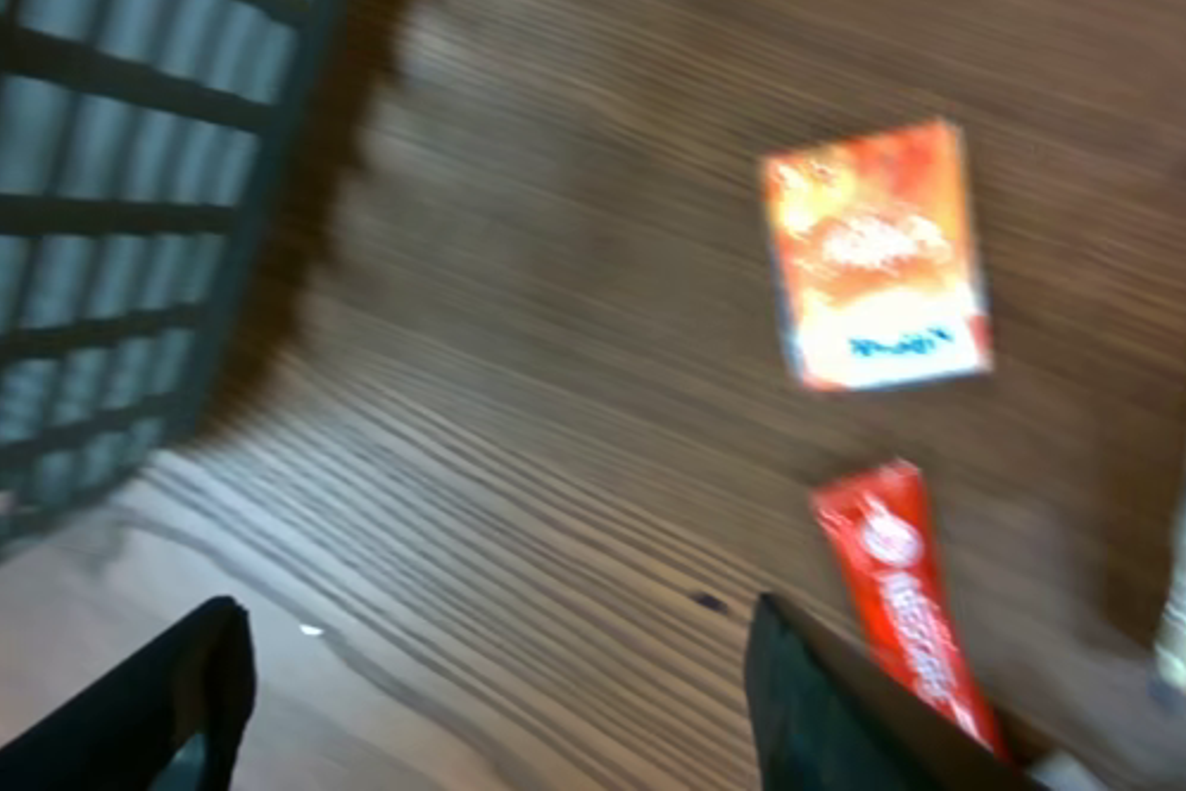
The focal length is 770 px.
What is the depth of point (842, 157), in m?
0.231
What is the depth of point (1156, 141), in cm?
23.1
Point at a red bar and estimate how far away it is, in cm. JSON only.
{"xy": [904, 602], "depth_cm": 25.3}
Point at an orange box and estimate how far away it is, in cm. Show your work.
Pixel: (875, 257)
Edge pixels: (857, 137), (894, 386)
Size in pixels = √((894 − 857)² + (386 − 137)²) = 252 px
Actual size ≈ 7.6 cm
Distance = focal length × actual size / size in pixels = 770 × 7.6 / 252 = 23.2 cm
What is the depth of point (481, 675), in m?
0.315
